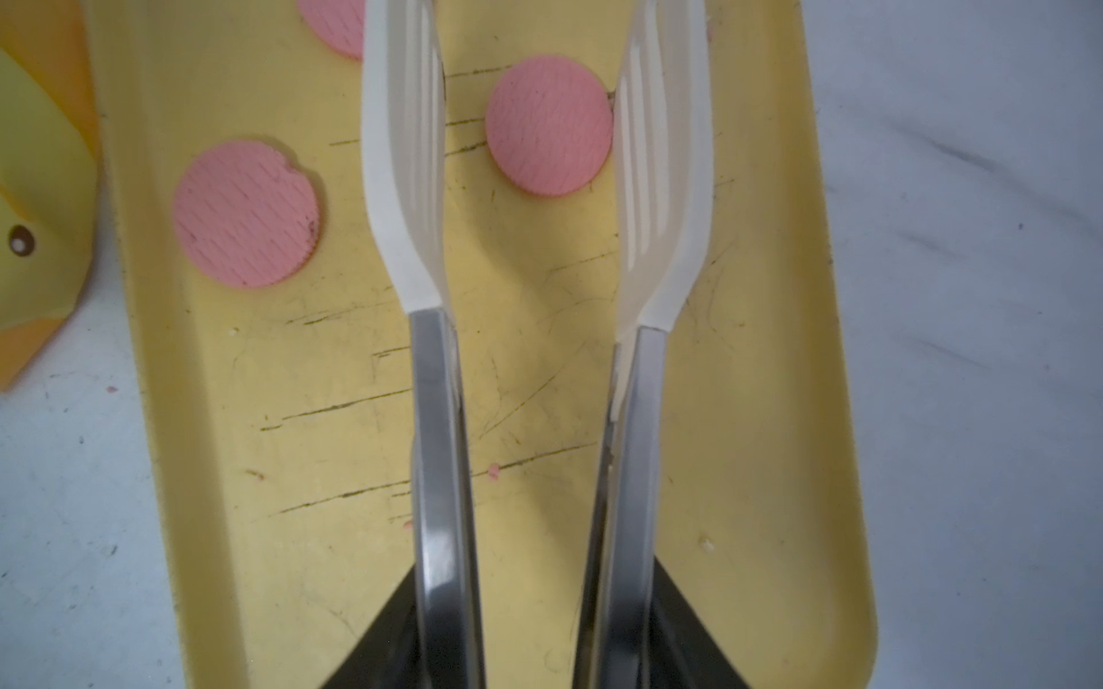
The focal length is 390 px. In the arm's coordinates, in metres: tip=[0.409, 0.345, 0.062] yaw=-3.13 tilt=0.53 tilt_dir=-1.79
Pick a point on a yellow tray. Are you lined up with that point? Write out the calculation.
Yellow tray: at (273, 371)
Where the gripper would land: (525, 512)
Error right in the picture ~ -0.080 m
Error up in the picture ~ 0.044 m
Picture right, in the arm's axes = (cos(yaw), sin(yaw)) = (cos(-3.13), sin(-3.13)) = (-1.000, -0.012)
Picture up, in the arm's axes = (-sin(yaw), cos(yaw)) = (0.012, -1.000)
Move = error right * picture right + error up * picture up = -0.080 * (-1.000, -0.012) + 0.044 * (0.012, -1.000) = (0.081, -0.043) m
Target = tip + move = (0.409, 0.345) + (0.081, -0.043) = (0.490, 0.302) m
Length of the move = sqrt(0.081**2 + (-0.043)**2) = 0.092 m
Lined up (within 0.02 m)? 0.092 >= 0.02, so no
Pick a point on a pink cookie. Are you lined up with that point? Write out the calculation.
Pink cookie: at (243, 202)
Where the gripper would land: (525, 512)
Error right in the picture ~ -0.088 m
Error up in the picture ~ 0.091 m
Picture right, in the arm's axes = (cos(yaw), sin(yaw)) = (cos(-3.13), sin(-3.13)) = (-1.000, -0.012)
Picture up, in the arm's axes = (-sin(yaw), cos(yaw)) = (0.012, -1.000)
Move = error right * picture right + error up * picture up = -0.088 * (-1.000, -0.012) + 0.091 * (0.012, -1.000) = (0.089, -0.090) m
Target = tip + move = (0.409, 0.345) + (0.089, -0.090) = (0.498, 0.255) m
Length of the move = sqrt(0.089**2 + (-0.090)**2) = 0.127 m
Lined up (within 0.02 m)? 0.127 >= 0.02, so no
